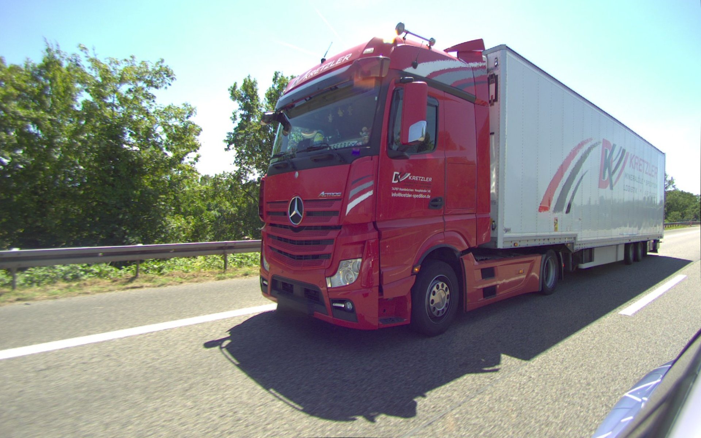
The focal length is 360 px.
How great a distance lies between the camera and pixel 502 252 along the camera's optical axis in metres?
6.16

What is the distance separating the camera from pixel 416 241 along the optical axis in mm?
4256

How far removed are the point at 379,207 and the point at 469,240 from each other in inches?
62.1

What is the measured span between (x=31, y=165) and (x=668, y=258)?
67.7ft

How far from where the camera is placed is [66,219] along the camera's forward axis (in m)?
11.5

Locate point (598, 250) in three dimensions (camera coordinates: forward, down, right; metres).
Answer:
(8.95, 0.84, 6.24)

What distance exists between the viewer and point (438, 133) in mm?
4114

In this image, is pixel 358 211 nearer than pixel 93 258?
Yes

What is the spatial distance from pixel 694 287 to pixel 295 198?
8.46m

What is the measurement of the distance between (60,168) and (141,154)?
7.58 ft

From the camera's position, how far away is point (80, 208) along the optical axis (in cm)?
1228

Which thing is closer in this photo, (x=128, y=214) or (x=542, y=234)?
(x=542, y=234)

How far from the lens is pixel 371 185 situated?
432 cm

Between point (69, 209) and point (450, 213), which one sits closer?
point (450, 213)

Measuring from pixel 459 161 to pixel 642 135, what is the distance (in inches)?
404

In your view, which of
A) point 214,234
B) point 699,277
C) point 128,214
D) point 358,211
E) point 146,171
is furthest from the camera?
point 214,234

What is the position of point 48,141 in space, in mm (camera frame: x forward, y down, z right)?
(11253, -2209, -9225)

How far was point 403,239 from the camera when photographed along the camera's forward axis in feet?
13.6

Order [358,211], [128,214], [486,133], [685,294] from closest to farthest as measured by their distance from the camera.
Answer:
[358,211]
[486,133]
[685,294]
[128,214]

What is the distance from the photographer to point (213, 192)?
20332mm

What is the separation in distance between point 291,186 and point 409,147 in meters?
2.29

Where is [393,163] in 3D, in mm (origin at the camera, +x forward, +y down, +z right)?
(4146, -561, 539)

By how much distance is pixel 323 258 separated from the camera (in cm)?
498
